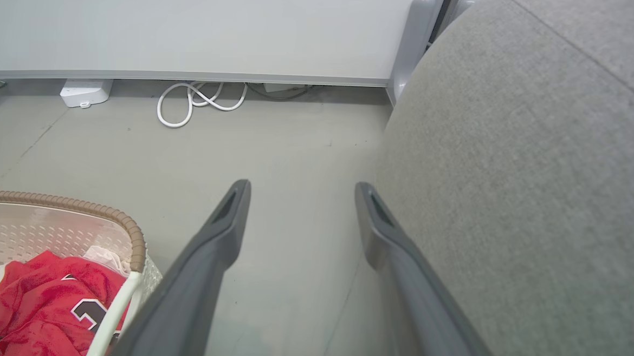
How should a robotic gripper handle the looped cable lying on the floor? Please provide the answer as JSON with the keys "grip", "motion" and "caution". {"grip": "Pinch one loop gently between the fingers", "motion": "Lift slowly and smoothly", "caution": "Do not pull hard, as the cable may be connected at either end"}
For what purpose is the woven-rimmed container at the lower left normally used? Holding laundry or household items
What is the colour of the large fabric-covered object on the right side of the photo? The large fabric-covered object is grey.
What's the front-to-back distance from the basket located at x=128, y=226 to the spot located at x=86, y=91, relative to the camera? In cm, please. Leave out the unit. 32.3
